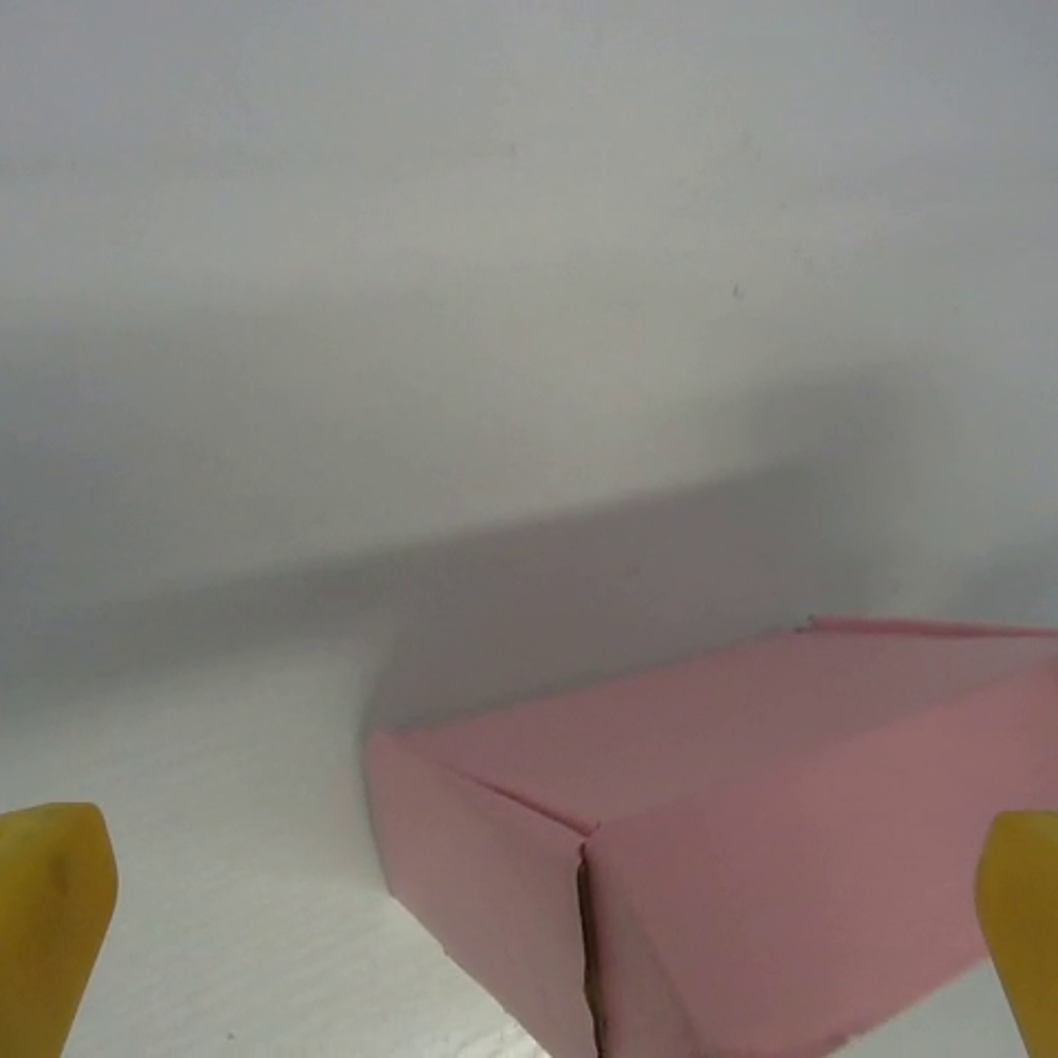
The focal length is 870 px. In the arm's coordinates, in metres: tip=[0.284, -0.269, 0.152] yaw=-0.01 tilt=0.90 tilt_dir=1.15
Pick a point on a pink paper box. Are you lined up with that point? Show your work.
Pink paper box: pixel (708, 858)
Spot straight below the gripper: (293, 842)
Offset right in the picture: about 0.038 m
Offset up in the picture: about -0.002 m
Picture right, in the arm's axes = (cos(yaw), sin(yaw)) = (cos(-0.01), sin(-0.01)) = (1.000, -0.010)
Picture up, in the arm's axes = (-sin(yaw), cos(yaw)) = (0.010, 1.000)
Move = offset right * picture right + offset up * picture up = 0.038 * (1.000, -0.010) + (-0.002) * (0.010, 1.000) = (0.038, -0.002) m
New position = tip + move = (0.284, -0.269) + (0.038, -0.002) = (0.322, -0.271) m
Length of the move = sqrt(0.038^2 + (-0.002)^2) = 0.038 m
Lined up (within 0.02 m)? 0.038 >= 0.02, so no
